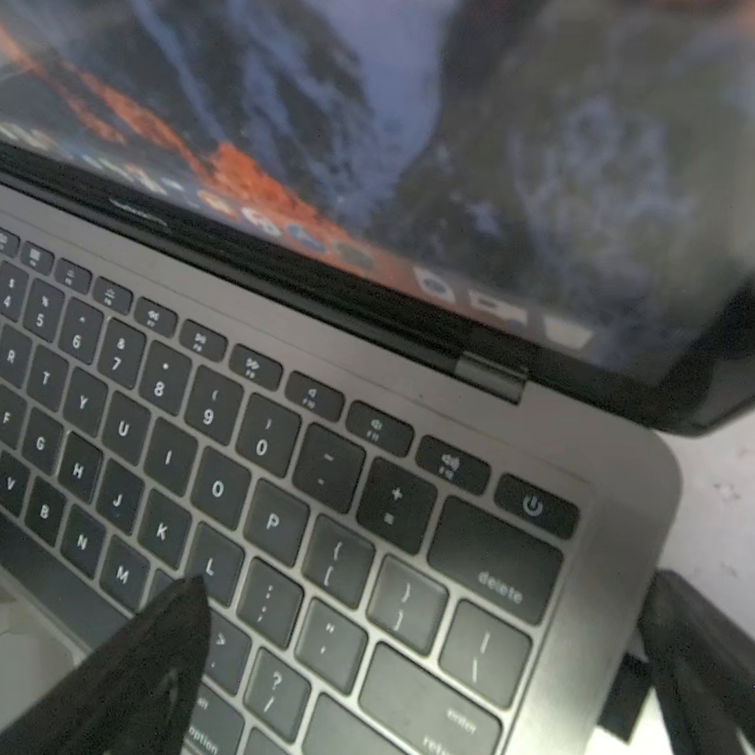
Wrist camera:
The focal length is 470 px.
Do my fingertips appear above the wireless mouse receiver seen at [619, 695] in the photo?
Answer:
yes
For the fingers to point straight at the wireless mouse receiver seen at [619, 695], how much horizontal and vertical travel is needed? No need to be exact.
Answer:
4 cm right, then 2 cm down
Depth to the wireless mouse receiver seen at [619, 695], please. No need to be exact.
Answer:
about 10 cm
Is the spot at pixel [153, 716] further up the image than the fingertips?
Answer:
no
